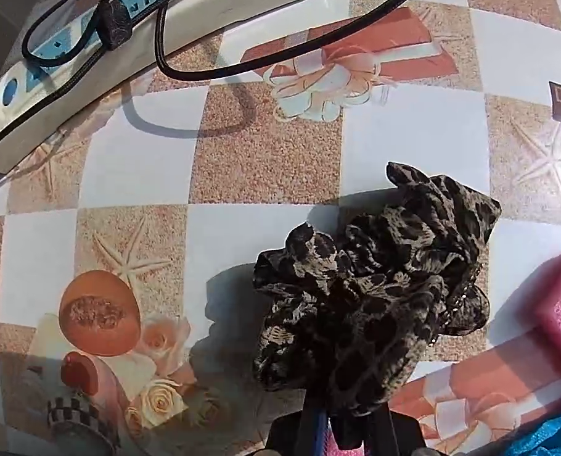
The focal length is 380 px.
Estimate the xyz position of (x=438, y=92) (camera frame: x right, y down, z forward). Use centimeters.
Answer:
(7.1, -6.7, 16.1)

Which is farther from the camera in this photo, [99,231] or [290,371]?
[99,231]

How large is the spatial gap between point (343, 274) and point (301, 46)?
83 mm

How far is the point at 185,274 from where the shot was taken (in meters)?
0.16

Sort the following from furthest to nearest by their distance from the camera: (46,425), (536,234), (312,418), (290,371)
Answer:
(46,425) → (536,234) → (290,371) → (312,418)

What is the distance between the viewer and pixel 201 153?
173 millimetres

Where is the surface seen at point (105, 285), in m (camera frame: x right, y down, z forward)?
(-0.086, 0.025, 0.171)

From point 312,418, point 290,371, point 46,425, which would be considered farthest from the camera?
point 46,425

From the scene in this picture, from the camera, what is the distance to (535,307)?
0.14 meters

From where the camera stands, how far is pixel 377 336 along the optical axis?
86 millimetres

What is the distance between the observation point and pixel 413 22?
6.75 inches

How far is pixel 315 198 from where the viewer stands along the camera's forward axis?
0.525 ft

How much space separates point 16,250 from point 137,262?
9.2 centimetres

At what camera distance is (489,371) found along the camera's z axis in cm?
13.4

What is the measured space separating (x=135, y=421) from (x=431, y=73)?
21.9 centimetres

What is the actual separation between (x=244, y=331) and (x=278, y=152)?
0.08 m

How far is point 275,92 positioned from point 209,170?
0.158 ft

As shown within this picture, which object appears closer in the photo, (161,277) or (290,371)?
(290,371)

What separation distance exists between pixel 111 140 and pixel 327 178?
0.12 meters

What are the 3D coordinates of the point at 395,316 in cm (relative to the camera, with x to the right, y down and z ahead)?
(2.7, 2.1, 8.5)

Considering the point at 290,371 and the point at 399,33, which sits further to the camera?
the point at 399,33

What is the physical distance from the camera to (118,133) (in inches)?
7.26

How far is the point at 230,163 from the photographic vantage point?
169 millimetres
